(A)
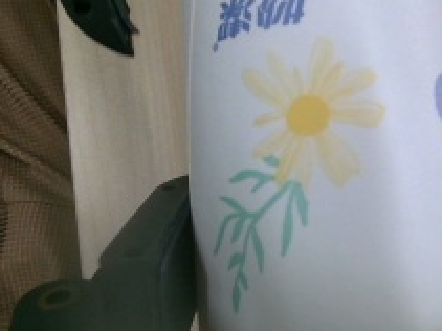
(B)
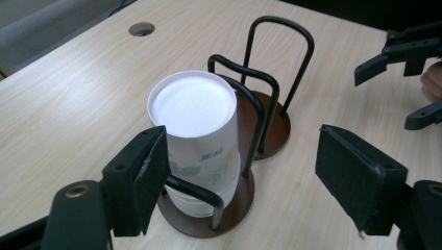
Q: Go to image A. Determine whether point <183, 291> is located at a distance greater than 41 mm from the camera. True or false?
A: True.
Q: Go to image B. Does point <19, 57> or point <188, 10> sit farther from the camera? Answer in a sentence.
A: Between point <188, 10> and point <19, 57>, the one that lies farther from the camera is point <19, 57>.
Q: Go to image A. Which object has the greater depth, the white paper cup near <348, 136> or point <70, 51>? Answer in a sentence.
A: Between the white paper cup near <348, 136> and point <70, 51>, the one lying at greater depth is point <70, 51>.
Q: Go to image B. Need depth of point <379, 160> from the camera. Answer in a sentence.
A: Point <379, 160> has a depth from the camera of 69 mm.
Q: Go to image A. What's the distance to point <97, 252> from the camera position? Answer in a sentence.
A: The distance between the camera and point <97, 252> comes out to 171 mm.
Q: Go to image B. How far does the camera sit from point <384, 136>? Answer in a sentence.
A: Point <384, 136> has a depth from the camera of 300 mm.
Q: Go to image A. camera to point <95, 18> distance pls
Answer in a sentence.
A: The depth of point <95, 18> is 88 mm.
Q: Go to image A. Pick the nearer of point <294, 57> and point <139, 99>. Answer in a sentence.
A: Comparing point <294, 57> and point <139, 99>, the smaller distance from the camera belongs to point <294, 57>.
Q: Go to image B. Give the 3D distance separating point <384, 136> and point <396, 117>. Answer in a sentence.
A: The distance of point <384, 136> from point <396, 117> is about 47 mm.
